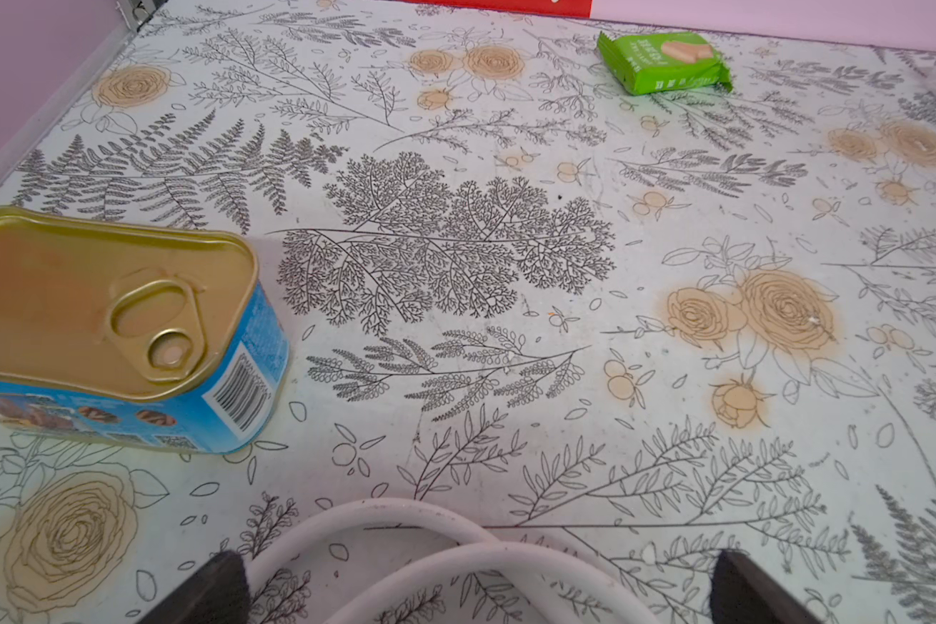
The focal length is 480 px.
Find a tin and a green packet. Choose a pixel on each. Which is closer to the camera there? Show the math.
Tin: at (96, 330), depth ≈ 13.5 cm
Green packet: at (653, 62), depth ≈ 29.3 cm
Depths: 13.5 < 29.3
Answer: tin
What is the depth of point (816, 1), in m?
0.37
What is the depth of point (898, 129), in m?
0.29
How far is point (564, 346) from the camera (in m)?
0.20
